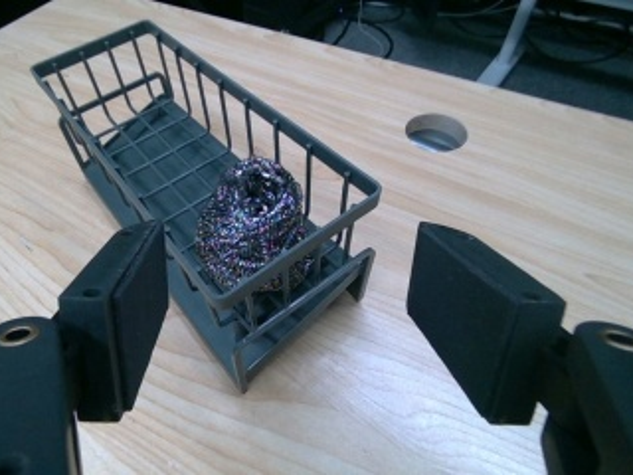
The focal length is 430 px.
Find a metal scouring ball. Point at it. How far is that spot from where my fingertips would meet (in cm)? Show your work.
Where the fingertips would meet: at (288, 262), depth ≈ 11.2 cm
Metal scouring ball: at (258, 232), depth ≈ 19.8 cm
Forward = object depth - fingertip depth = 19.8 - 11.2 = 8.6 cm
Right of the fingertips ≈ -0.7 cm
Down from the fingertips ≈ -0.9 cm
Total distance = √(forward² + right² + down²) = √(8.6² + (-0.7)² + (-0.9)²) = 8.7 cm
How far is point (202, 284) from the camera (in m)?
0.17
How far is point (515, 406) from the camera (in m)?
0.07
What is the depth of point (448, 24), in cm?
162.6
